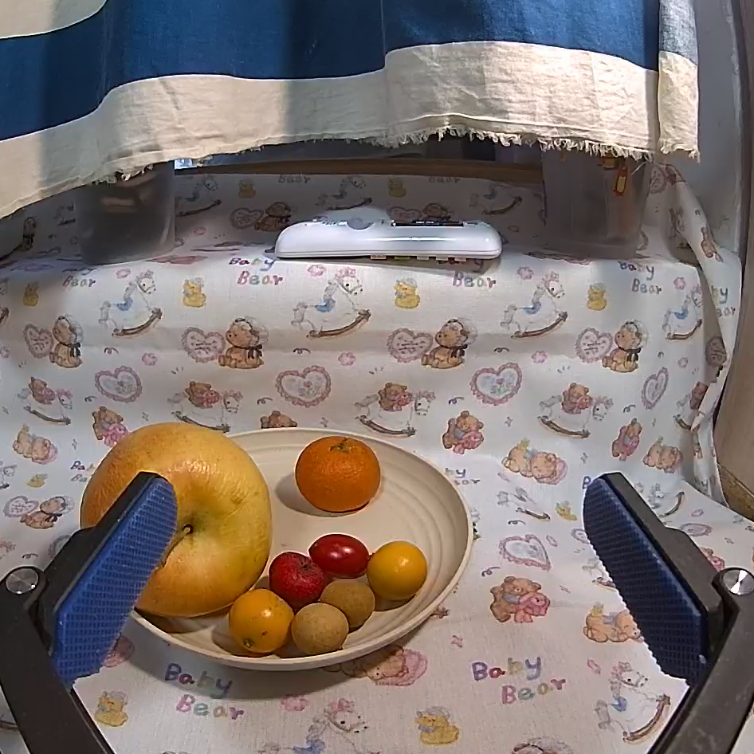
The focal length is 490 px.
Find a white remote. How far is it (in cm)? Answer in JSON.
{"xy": [348, 233], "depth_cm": 29.4}
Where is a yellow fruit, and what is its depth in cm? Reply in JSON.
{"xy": [397, 567], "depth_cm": 20.3}
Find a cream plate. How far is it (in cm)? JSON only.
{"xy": [414, 506], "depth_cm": 27.5}
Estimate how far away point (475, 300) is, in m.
0.30
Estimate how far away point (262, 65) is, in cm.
27.1
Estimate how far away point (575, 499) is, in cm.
33.0
